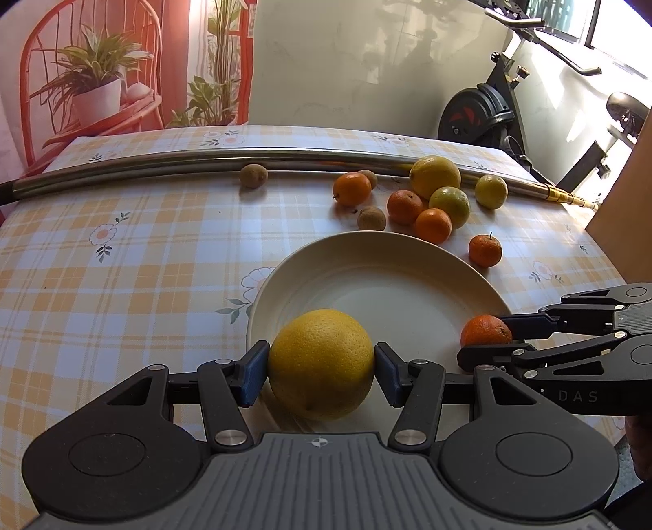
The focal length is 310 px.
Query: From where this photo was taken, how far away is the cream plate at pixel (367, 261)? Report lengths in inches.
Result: 9.7 in
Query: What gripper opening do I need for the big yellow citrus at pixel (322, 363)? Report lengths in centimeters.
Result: 4.7 cm
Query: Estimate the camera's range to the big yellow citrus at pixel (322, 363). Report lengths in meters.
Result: 0.123 m
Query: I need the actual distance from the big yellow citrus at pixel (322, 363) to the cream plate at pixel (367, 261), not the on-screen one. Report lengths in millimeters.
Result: 137 mm
